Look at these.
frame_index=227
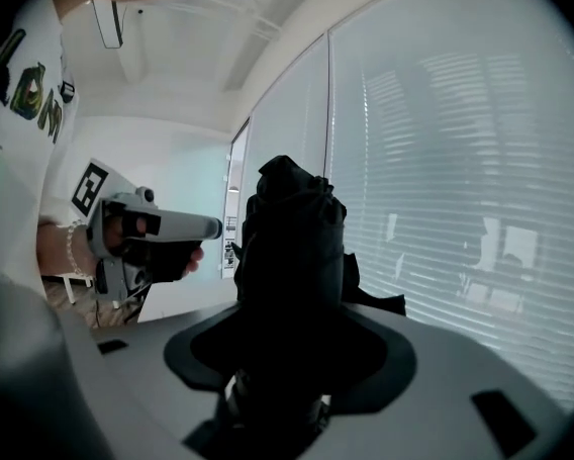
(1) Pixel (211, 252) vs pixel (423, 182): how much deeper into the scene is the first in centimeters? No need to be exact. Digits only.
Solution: 196
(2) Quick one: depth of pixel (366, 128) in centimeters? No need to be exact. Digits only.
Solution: 42
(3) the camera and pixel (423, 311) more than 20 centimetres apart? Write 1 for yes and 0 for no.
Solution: 1
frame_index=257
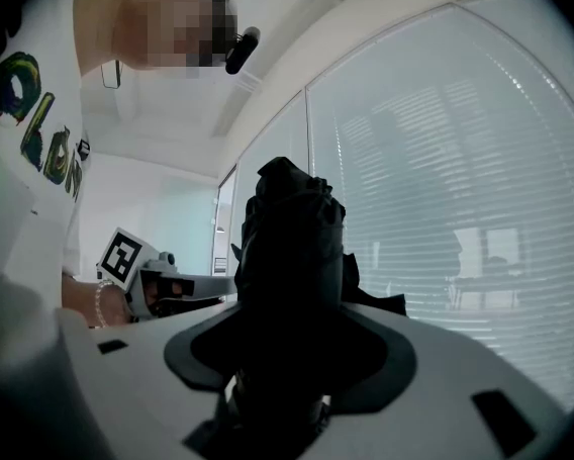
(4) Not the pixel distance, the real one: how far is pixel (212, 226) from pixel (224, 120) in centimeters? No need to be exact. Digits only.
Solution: 183
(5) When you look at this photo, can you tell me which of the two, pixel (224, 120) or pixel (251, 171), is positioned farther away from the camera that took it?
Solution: pixel (224, 120)
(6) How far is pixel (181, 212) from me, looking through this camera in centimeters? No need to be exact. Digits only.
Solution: 201
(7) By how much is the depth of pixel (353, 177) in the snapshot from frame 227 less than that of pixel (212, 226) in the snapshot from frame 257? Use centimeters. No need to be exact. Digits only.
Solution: 179
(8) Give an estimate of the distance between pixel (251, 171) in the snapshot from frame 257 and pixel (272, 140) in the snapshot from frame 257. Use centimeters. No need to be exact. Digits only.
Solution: 35
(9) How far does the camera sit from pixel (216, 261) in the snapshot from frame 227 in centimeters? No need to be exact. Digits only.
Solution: 230
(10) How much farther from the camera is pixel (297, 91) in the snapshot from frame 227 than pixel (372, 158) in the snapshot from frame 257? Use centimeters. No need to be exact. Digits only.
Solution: 27
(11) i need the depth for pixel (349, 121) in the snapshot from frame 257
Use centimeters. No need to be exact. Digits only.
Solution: 56
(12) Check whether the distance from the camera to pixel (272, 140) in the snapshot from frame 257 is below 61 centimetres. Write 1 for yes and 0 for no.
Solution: 0
